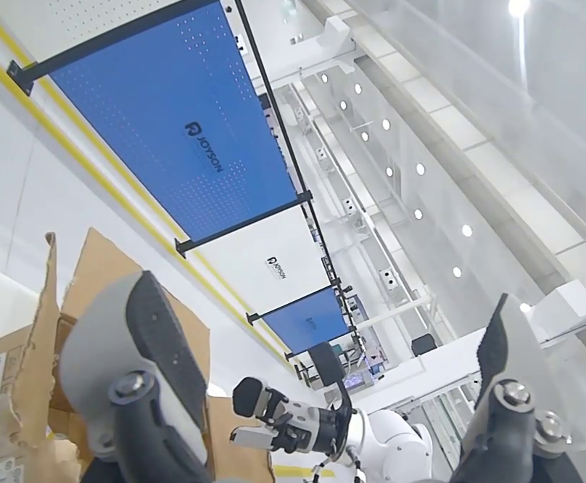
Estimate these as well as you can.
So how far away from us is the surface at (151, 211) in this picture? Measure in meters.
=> Maybe 2.592 meters.
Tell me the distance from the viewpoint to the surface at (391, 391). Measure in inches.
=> 240.2 inches from the camera.
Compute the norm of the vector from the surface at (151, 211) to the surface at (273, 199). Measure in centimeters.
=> That's roughly 88.4 centimeters.
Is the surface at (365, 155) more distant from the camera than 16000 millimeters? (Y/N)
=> N
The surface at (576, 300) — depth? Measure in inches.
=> I'd say 214.0 inches.
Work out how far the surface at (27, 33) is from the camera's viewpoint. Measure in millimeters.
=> Approximately 1760 millimeters.
